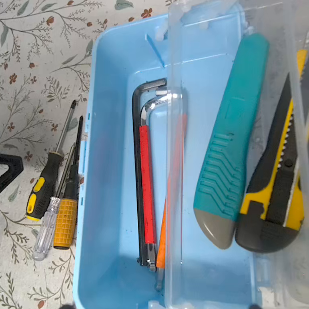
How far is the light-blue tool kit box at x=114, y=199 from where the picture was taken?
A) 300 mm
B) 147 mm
A) 300 mm
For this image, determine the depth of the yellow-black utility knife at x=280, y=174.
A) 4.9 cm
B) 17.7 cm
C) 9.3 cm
B) 17.7 cm
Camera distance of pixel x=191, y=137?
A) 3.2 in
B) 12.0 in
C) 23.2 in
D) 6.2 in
B) 12.0 in
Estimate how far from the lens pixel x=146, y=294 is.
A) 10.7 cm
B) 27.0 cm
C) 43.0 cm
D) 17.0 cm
B) 27.0 cm
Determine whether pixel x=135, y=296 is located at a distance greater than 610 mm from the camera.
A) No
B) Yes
A) No
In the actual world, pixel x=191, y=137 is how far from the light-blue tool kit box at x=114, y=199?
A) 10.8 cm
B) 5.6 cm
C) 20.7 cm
A) 10.8 cm
